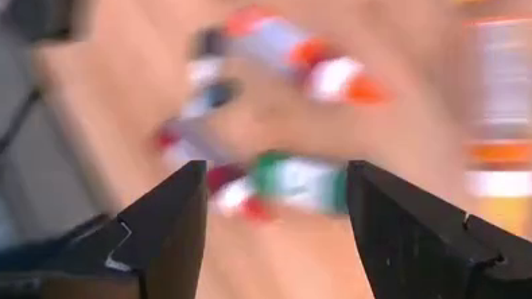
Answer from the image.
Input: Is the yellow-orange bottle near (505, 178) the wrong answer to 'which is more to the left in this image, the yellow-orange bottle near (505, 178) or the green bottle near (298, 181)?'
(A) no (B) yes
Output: B
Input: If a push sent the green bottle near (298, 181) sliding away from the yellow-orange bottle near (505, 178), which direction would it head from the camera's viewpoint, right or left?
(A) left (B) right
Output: A
